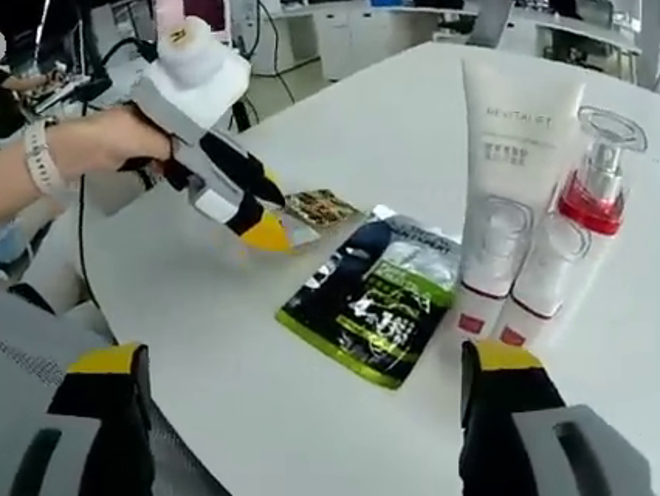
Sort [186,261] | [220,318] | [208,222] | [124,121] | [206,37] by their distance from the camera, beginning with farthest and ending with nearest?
1. [208,222]
2. [186,261]
3. [220,318]
4. [124,121]
5. [206,37]

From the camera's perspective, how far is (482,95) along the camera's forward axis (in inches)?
4.99

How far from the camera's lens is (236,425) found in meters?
0.198

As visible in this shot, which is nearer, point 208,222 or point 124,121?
point 124,121

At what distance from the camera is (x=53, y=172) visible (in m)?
0.164

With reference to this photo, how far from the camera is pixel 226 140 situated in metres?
0.277

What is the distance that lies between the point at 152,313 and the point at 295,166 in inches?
10.36

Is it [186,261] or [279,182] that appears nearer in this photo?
[186,261]

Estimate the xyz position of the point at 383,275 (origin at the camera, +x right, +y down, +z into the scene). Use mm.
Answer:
(45, 23, 274)

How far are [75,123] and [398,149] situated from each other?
38.0cm

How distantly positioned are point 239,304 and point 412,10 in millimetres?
2537

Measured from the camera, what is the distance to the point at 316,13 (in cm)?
239.8

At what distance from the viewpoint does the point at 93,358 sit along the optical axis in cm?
8.6

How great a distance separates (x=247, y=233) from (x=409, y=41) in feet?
8.900

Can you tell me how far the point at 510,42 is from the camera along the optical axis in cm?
159.3

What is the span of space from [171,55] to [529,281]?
0.236 m

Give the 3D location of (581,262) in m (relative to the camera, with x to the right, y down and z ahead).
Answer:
(0.120, 0.012, 0.122)

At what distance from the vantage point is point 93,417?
2.40 inches

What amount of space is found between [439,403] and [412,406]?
1.8 cm

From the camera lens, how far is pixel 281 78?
3186 mm

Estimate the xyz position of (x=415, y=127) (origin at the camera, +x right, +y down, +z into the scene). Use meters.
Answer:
(0.135, -0.181, 0.468)

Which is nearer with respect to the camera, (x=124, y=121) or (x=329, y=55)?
(x=124, y=121)

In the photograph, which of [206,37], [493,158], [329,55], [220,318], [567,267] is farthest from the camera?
[329,55]
